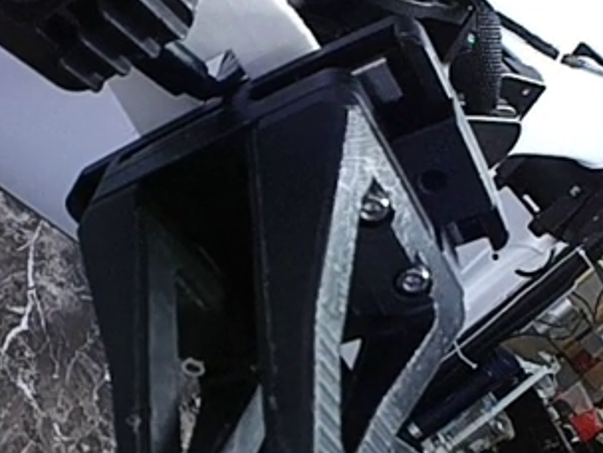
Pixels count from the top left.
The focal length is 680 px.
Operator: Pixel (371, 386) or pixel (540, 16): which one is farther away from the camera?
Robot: pixel (540, 16)
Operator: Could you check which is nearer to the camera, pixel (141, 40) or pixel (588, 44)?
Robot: pixel (141, 40)
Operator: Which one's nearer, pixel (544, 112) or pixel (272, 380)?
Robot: pixel (272, 380)
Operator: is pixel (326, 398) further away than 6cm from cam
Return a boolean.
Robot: true
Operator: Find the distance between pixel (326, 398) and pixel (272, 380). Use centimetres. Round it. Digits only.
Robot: 1
